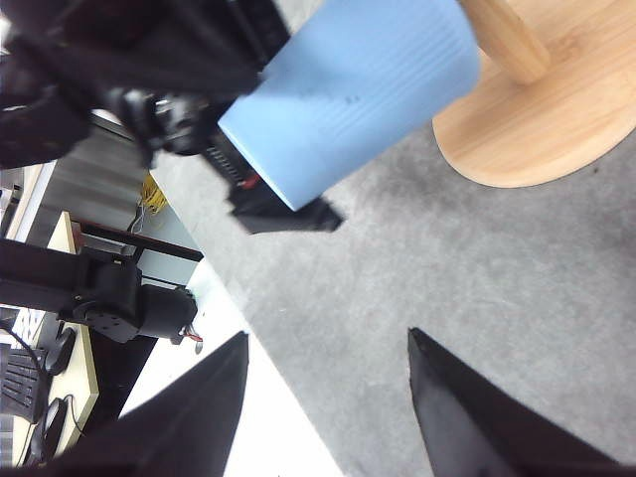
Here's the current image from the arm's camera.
which one closer to camera, the spot at pixel <404, 229> or the spot at pixel <446, 84>? That would be the spot at pixel <446, 84>.
Which sits further from the lens, the spot at pixel <301, 244> or the spot at pixel <574, 418>? The spot at pixel <301, 244> lies farther out.
Camera distance of the spot at pixel <236, 195>? Close to 256 millimetres.
i need the depth for the spot at pixel <621, 322> Looks like 221 millimetres.
how far is it the spot at pixel <301, 244> to the spot at pixel <404, 199> The distance is about 125 millimetres.
what is distance of the spot at pixel <404, 199> to the camera Its depth is about 349 millimetres.
Can you estimate how far the spot at pixel <236, 195> is from the spot at pixel <404, 229>? Roughly 141 millimetres in a straight line.
Between the spot at pixel <621, 322> and the spot at pixel <446, 84>, what's the distance? Best guess: 151 millimetres.
